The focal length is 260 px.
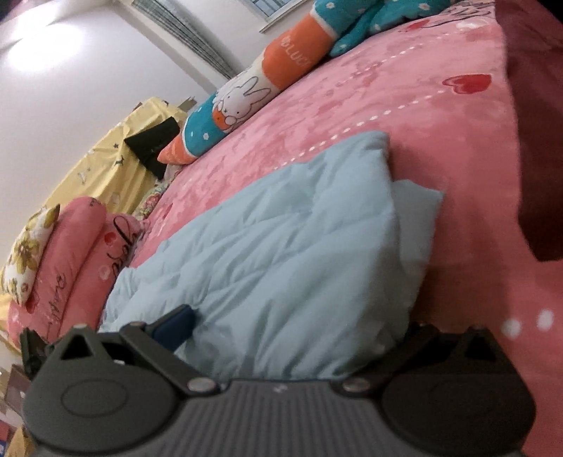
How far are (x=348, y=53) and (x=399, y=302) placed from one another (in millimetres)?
640

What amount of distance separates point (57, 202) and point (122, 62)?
4.602ft

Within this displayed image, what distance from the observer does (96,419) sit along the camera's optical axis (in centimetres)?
3.5

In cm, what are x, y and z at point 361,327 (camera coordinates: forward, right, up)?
(7.7, 2.5, -2.5)

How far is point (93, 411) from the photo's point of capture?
0.120 feet

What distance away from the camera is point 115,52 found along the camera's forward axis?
1.42 metres

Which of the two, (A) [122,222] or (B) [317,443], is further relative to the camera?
(A) [122,222]

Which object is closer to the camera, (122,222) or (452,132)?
(452,132)

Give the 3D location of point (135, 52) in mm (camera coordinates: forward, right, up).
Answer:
(1567, -1285, 1717)

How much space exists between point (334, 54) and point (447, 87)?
21.13 inches

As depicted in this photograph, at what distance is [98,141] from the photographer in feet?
4.00

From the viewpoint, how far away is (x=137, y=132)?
1383 millimetres

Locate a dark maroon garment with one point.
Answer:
[549, 123]

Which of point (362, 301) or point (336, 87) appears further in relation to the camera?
point (336, 87)

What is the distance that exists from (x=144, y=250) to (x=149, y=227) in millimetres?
204

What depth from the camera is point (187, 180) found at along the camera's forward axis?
2.702 ft

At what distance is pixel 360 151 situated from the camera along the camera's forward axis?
147 millimetres

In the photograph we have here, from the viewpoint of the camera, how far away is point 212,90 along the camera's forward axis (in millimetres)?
2131
